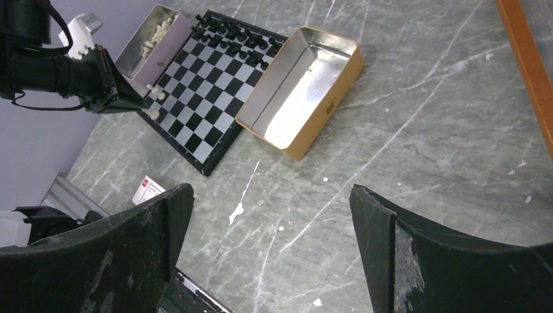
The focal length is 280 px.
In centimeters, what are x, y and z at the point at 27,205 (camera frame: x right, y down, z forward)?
(-60.8, 11.9, 66.8)

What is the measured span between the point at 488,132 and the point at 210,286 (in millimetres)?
429

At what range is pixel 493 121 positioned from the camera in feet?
1.103

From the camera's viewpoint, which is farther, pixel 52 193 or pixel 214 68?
pixel 52 193

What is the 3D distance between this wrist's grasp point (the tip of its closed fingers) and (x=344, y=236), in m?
0.248

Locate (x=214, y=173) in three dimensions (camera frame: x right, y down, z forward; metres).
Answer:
(-0.117, 0.031, 0.492)

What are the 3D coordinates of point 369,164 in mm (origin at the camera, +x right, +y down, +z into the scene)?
(119, 13, 383)

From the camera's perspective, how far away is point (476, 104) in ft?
1.151

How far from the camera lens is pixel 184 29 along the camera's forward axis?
62.8cm

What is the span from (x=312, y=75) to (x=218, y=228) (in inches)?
11.46

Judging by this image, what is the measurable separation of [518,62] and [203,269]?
1.655ft

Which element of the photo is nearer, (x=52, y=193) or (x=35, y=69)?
(x=35, y=69)

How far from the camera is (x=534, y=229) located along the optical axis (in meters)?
0.288

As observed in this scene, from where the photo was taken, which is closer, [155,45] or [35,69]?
[35,69]

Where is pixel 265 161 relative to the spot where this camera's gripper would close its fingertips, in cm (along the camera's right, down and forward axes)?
(-2.1, -0.9, 30.6)

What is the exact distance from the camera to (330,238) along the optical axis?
1.220 feet

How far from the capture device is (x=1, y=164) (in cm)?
60.8

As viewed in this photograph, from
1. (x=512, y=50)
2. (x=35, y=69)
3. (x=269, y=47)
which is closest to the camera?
(x=512, y=50)

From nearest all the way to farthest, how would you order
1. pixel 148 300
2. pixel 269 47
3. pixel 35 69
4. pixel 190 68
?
1. pixel 148 300
2. pixel 35 69
3. pixel 269 47
4. pixel 190 68

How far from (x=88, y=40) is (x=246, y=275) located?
1.482 feet

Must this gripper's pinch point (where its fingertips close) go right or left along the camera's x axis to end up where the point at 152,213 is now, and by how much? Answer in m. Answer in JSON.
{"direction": "left", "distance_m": 0.042}

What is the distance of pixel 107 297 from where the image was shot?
0.077 meters

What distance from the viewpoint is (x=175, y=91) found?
23.04 inches

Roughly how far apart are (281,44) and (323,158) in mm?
230

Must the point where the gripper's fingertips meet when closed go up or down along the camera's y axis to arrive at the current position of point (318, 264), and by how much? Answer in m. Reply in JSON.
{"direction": "down", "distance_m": 0.123}

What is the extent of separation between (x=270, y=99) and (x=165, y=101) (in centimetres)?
25.0

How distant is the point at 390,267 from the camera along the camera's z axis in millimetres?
94
